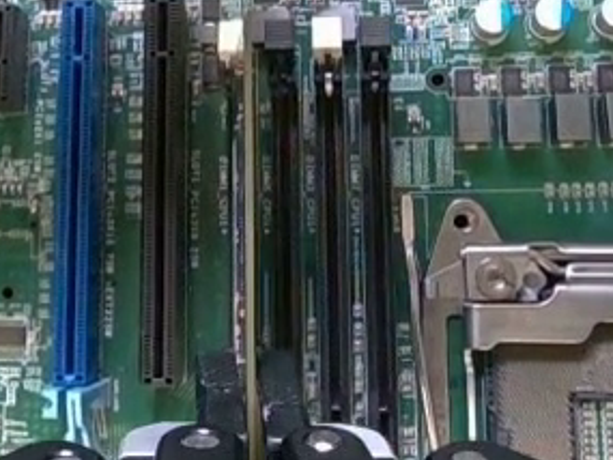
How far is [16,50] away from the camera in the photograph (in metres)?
0.197

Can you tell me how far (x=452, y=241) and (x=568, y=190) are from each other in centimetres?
2.8

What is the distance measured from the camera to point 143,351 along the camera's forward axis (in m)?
0.189

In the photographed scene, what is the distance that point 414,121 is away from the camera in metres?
0.198

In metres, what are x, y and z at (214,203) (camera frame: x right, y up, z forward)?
(-0.022, 0.006, 0.198)

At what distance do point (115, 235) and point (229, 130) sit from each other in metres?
0.037

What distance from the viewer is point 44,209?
0.658 feet

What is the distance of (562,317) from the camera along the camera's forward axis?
0.187 m

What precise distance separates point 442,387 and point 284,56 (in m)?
0.079

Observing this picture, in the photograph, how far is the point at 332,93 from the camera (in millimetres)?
193

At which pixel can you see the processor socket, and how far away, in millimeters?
[588,366], 191 millimeters

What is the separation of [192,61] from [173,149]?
0.023 metres

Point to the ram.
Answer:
[248, 261]

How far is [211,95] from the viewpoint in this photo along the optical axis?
20.0cm

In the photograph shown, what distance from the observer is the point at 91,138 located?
0.193 meters

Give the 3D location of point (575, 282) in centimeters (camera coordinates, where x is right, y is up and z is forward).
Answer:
(5.5, -1.0, 18.8)
